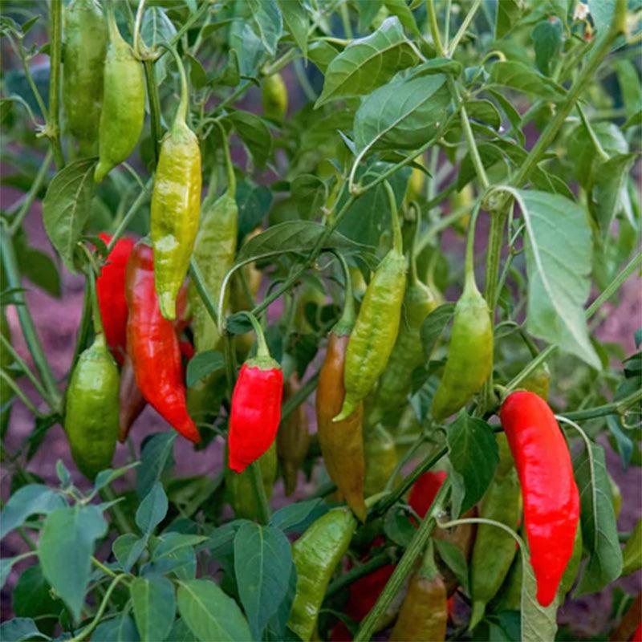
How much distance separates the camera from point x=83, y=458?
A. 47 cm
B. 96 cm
B
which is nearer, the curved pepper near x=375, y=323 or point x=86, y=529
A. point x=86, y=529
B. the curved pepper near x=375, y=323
A
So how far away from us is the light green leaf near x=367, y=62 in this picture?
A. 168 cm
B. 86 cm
B
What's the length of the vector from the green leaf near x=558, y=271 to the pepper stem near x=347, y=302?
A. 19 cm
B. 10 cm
A
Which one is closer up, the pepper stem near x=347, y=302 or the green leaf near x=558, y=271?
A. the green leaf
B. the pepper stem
A
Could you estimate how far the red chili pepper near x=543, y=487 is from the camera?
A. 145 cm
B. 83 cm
B
